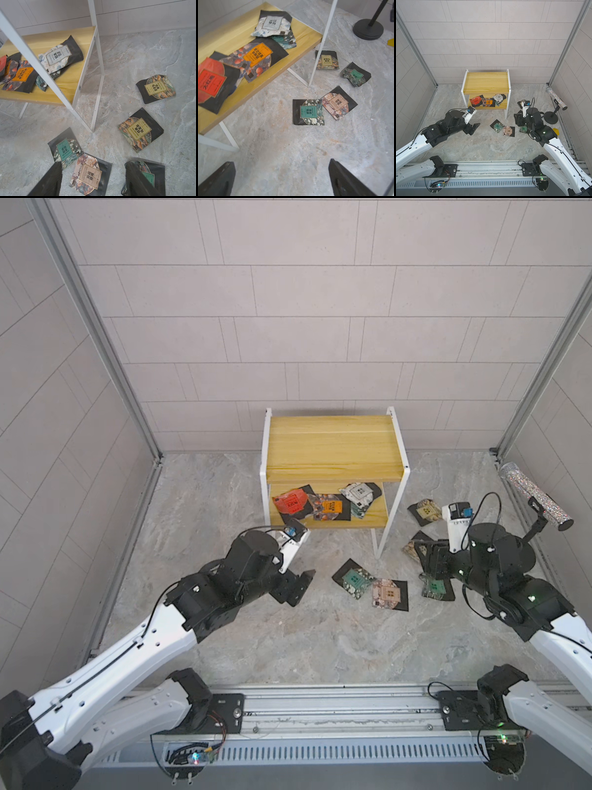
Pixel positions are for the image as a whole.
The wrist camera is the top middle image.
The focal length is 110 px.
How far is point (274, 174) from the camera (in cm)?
26.6
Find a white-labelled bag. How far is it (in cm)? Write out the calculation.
Location: (272, 23)
Endpoints: (258, 23), (290, 25)
Apparent size = sqrt((290 - 258)**2 + (25 - 23)**2) = 32 px
Actual size ~ 6.7 cm
Distance = focal length * actual size / apparent size = 110 * 6.7 / 32 = 23.0 cm
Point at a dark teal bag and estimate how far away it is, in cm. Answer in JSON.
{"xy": [286, 39], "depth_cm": 21.2}
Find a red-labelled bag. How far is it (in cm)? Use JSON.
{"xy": [209, 83], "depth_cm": 17.5}
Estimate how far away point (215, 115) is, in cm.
16.2
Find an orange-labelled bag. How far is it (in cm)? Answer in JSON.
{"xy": [257, 54], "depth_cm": 19.9}
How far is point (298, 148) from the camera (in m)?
0.29
